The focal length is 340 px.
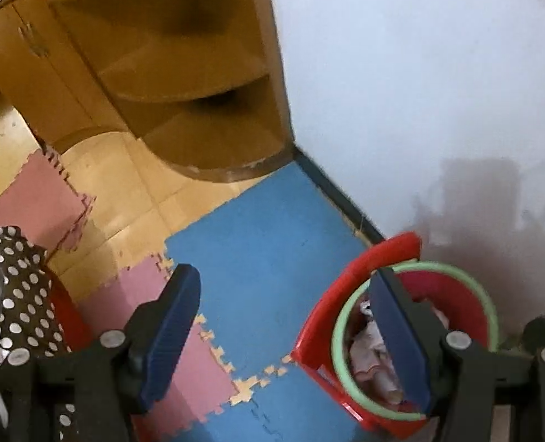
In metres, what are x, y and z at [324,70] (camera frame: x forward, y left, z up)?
(0.636, -0.106, 0.304)

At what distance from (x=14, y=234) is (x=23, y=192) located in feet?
2.398

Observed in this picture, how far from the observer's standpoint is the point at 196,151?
1118mm

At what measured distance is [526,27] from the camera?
22.5 cm

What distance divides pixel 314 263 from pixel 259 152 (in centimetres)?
39.3

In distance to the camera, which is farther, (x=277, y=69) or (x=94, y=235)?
(x=94, y=235)

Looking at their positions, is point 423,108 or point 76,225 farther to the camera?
point 76,225

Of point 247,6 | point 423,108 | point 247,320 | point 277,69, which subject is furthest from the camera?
point 247,320

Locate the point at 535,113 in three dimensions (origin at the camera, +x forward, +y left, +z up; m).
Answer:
(0.284, -0.297, 0.112)

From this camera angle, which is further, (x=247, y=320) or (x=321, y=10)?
(x=247, y=320)

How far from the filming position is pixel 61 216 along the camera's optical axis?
1224 mm

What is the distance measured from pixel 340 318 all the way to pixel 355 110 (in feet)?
1.311

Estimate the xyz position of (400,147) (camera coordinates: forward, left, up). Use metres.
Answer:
(0.582, -0.236, 0.132)

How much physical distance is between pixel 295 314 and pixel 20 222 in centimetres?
127.1

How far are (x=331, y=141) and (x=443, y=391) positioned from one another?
80.4 cm

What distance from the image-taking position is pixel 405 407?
0.485 meters

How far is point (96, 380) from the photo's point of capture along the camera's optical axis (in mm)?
67

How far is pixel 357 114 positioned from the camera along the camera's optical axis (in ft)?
2.100

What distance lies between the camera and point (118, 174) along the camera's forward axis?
1284 millimetres

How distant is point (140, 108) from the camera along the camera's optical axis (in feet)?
3.518

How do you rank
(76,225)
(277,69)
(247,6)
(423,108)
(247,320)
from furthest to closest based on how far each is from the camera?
1. (76,225)
2. (247,320)
3. (277,69)
4. (247,6)
5. (423,108)

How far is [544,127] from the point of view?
28.3cm

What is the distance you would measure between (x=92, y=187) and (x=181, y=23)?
772 millimetres
